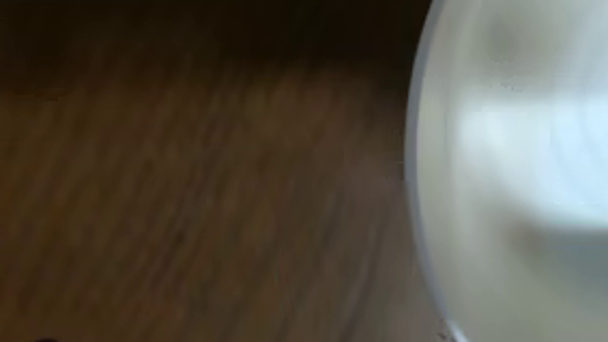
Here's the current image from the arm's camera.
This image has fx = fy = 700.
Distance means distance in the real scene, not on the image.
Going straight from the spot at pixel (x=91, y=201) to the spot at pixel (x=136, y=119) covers 21 millimetres.
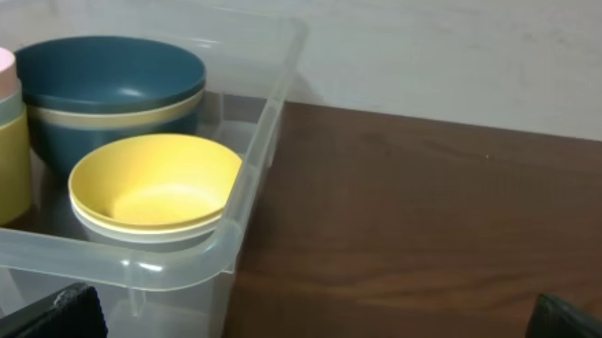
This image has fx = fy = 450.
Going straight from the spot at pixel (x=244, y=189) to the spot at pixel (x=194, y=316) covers 59 millimetres.
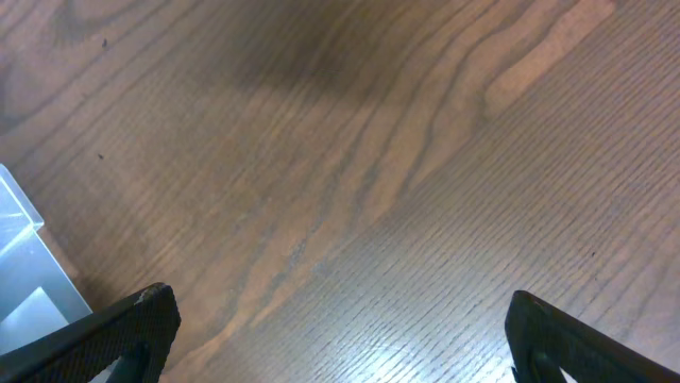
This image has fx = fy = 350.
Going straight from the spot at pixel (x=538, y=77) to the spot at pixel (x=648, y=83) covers 65 millimetres.
